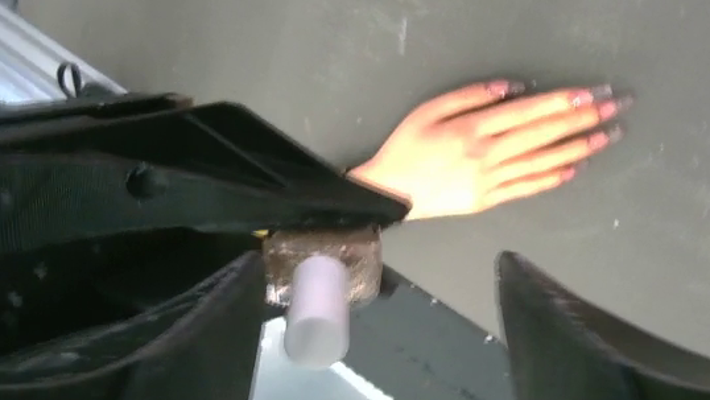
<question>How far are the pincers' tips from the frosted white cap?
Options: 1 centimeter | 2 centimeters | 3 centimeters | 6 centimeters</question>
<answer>3 centimeters</answer>
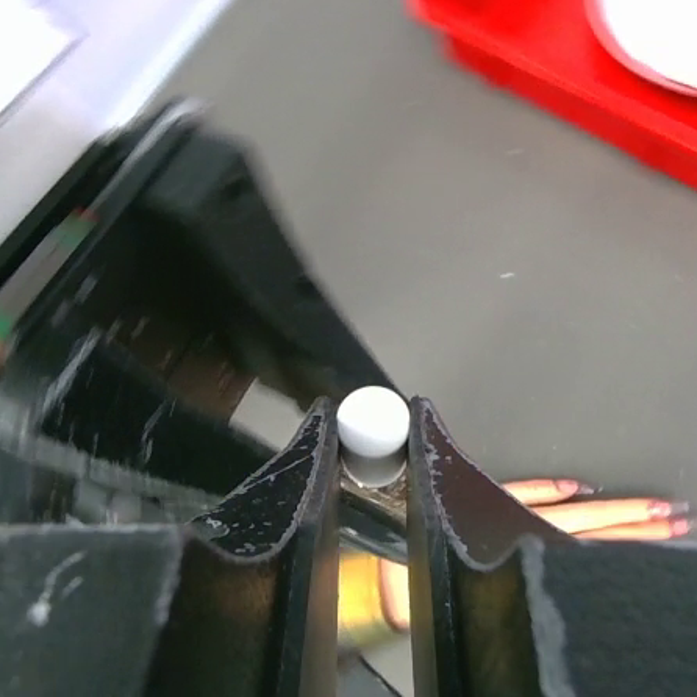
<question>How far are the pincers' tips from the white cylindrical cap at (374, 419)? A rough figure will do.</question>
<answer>2 centimeters</answer>
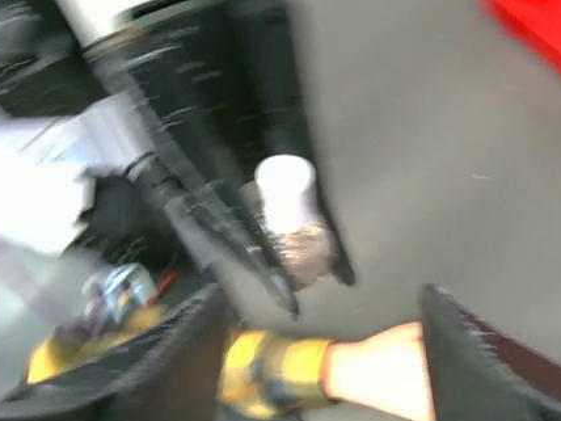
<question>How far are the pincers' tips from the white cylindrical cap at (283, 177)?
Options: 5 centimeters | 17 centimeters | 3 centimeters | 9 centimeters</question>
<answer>5 centimeters</answer>
